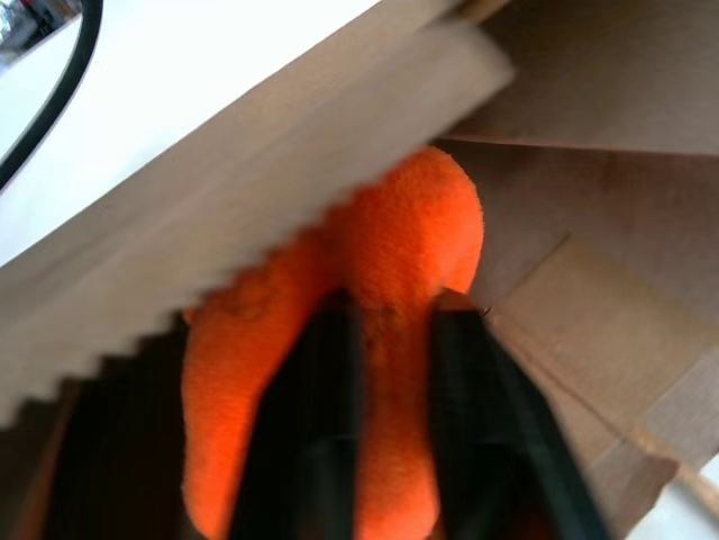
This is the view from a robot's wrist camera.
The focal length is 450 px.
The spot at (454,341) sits 3.0 in from the camera.
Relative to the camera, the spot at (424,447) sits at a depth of 3.1 in.
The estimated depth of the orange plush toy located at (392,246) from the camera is 3.2 in.
